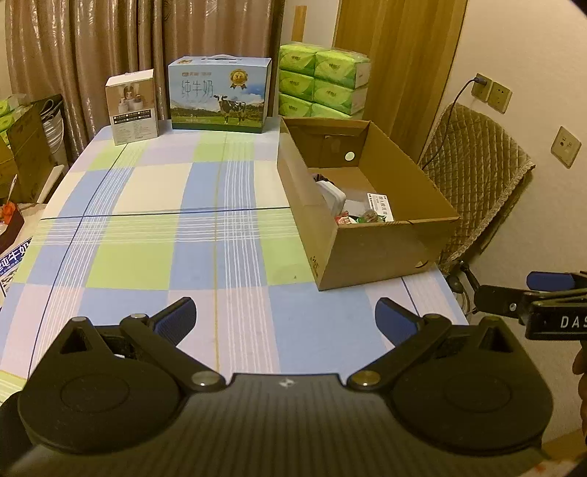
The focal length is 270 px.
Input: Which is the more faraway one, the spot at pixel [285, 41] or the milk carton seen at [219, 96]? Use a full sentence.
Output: From the camera's viewpoint, the farther of the spot at pixel [285, 41] and the milk carton seen at [219, 96] is the spot at pixel [285, 41].
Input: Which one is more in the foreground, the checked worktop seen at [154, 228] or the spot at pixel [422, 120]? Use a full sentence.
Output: In this photo, of the checked worktop seen at [154, 228] and the spot at pixel [422, 120], the one closer to the camera is the checked worktop seen at [154, 228].
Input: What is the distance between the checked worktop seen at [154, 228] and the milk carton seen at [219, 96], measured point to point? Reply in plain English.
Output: Straight-line distance, the checked worktop seen at [154, 228] to the milk carton seen at [219, 96]: 16.3 in.
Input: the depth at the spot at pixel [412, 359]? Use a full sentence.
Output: The spot at pixel [412, 359] appears at a camera distance of 2.6 in.
